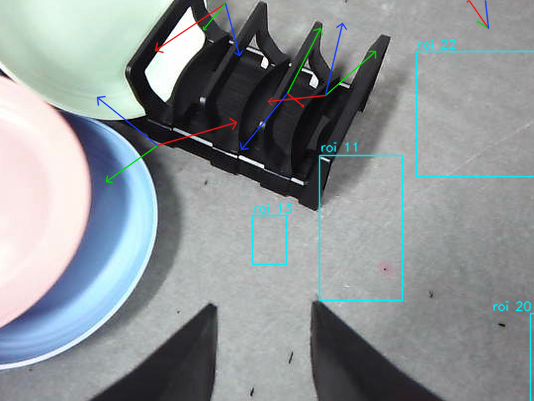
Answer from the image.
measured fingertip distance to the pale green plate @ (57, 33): 0.314m.
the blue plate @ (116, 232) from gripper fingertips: 0.251m.
